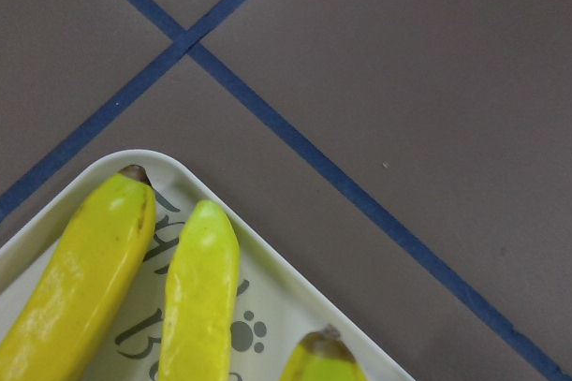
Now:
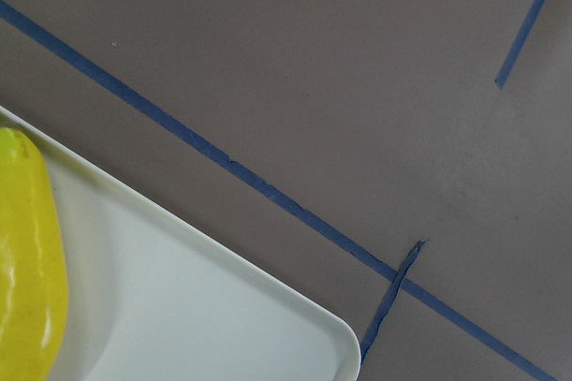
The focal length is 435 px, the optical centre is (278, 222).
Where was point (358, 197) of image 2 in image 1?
out of view
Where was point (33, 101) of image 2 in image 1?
[287, 227]
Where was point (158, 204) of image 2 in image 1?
out of view
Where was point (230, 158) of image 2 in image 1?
[517, 330]
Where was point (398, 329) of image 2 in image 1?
out of view
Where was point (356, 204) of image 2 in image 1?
out of view
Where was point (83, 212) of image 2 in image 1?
hidden
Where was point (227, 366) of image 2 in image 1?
out of view
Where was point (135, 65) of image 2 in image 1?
[409, 195]
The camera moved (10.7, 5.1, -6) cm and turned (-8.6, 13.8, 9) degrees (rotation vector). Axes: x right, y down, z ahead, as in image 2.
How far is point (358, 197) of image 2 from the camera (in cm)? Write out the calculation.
Same point in image 1: out of view, so can't triangulate
Estimated depth ≈ 34.7 cm
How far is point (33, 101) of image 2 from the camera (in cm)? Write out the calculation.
Same point in image 1: (287, 227)
Lens distortion: small
Corrected for the turn = (287, 227) rotated by (8.6, -13.8, -9) degrees = (176, 168)
Disparity in x = 176 - 33 = 143 px
Pixels from centre = 176 - 278 = -102 px
Depth = (focal length * move right - pixels from centre * move ahead) / disparity = (435 * 10.7 - (-102) * (-6)) / 143 = (4654.5 - 612) / 143 = 4042.5 / 143 = 28.3 cm
